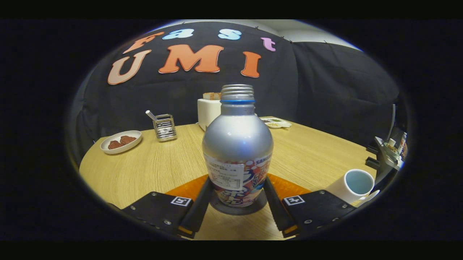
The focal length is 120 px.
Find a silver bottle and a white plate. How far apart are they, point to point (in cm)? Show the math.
Silver bottle: at (237, 140), depth ≈ 8.3 cm
White plate: at (135, 134), depth ≈ 33.6 cm
Difference in the image plane ≈ 37.5 cm
Depth difference = 33.6 - 8.3 = 25.3 cm
Straight-line distance = √(difference in the image plane² + depth difference²) = √(37.5² + 25.3²) = 45.2 cm
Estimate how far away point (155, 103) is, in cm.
44.6
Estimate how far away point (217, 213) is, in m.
0.123
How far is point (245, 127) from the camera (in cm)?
8.7
